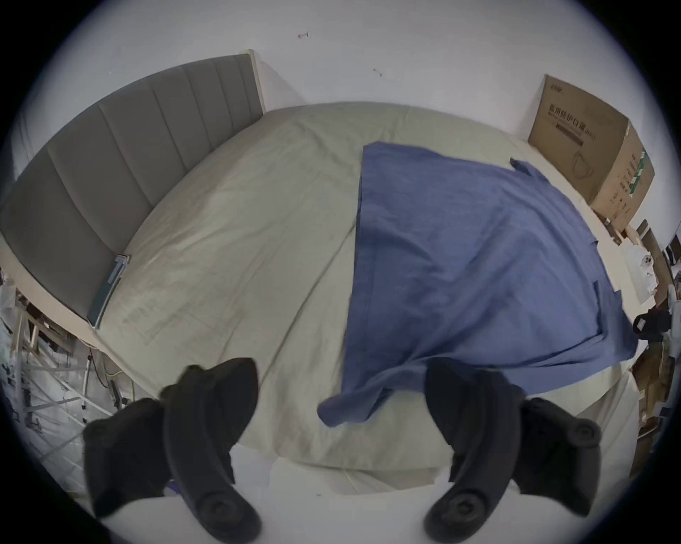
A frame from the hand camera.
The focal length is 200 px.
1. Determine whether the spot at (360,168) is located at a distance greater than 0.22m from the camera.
Yes
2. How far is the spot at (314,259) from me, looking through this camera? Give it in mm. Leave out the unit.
227
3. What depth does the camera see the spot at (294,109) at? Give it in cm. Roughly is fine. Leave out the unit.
73
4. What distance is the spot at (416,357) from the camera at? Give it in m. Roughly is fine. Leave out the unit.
0.16
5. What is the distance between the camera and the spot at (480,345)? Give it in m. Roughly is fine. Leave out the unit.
0.16
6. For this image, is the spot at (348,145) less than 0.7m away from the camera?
Yes
